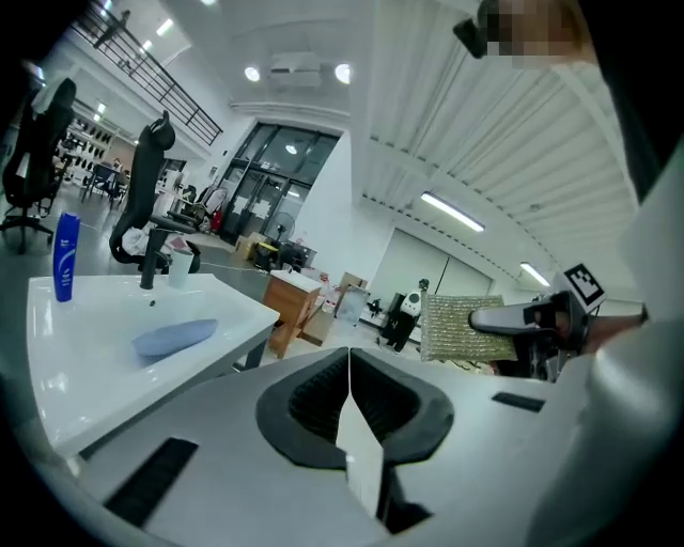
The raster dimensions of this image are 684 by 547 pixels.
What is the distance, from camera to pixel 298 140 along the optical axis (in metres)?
4.073

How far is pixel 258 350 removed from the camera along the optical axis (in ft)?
1.929

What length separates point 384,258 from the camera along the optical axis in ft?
12.735

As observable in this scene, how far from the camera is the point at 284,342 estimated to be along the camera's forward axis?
54.98 inches

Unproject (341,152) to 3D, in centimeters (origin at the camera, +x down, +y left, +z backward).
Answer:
(-323.1, 12.0, -379.1)

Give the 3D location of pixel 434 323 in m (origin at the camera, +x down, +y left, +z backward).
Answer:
(0.064, -0.110, -0.182)

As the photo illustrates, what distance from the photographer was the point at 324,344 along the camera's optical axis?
6.848 ft

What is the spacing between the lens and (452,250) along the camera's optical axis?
380.8cm

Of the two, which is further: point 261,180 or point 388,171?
point 261,180

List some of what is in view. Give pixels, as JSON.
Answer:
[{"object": "plate", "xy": [174, 338]}, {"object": "dark faucet", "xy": [150, 267]}]

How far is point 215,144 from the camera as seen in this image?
11.887ft

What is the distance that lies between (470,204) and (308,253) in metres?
3.060

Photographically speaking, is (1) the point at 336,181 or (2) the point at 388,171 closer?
(2) the point at 388,171

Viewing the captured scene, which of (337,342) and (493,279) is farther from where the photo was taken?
(493,279)

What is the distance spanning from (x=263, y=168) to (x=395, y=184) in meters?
3.912

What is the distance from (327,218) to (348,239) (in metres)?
0.743

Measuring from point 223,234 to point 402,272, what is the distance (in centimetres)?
507.7

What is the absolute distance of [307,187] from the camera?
409.4 cm
